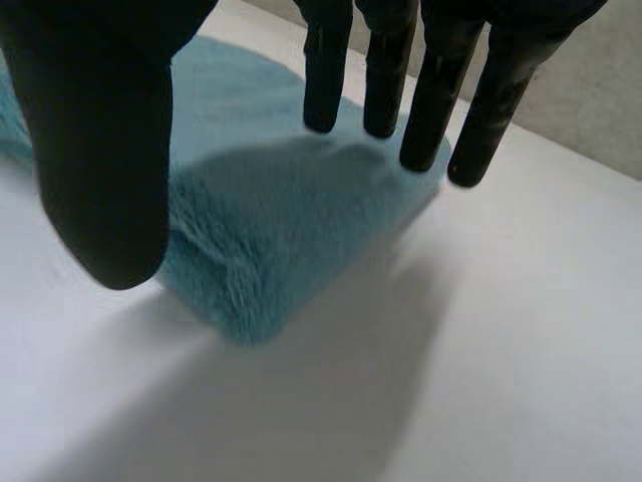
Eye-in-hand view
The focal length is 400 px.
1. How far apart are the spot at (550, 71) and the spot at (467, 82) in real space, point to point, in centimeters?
Around 11.0cm.
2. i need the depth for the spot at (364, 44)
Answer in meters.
Approximately 0.667m.
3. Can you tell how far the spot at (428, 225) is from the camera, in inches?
Approximately 12.9in.
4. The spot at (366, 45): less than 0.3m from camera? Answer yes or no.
no
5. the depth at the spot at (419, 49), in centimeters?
I'd say 62.8cm.
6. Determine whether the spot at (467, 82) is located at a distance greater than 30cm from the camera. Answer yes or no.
yes
